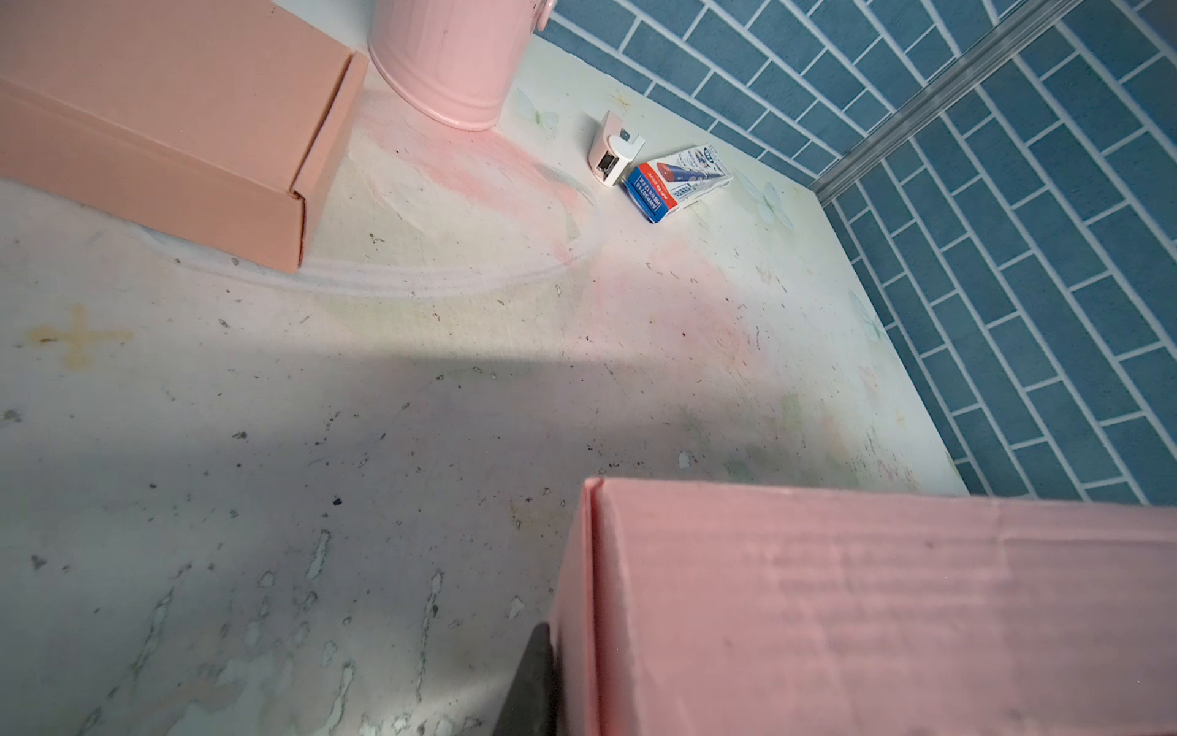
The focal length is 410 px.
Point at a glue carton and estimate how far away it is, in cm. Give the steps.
Location: (672, 180)
Endpoints: (666, 157), (690, 203)
Apparent span = √((690 − 666)² + (203 − 157)²) = 52 px
True span ≈ 5.2 cm
Distance from the camera = focal length × true span ÷ apparent span = 410 × 5.2 ÷ 52 = 41.0 cm
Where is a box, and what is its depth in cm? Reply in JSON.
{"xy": [178, 111], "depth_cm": 14.9}
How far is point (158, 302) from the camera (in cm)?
16.0
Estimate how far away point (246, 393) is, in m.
0.164
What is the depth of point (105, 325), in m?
0.149
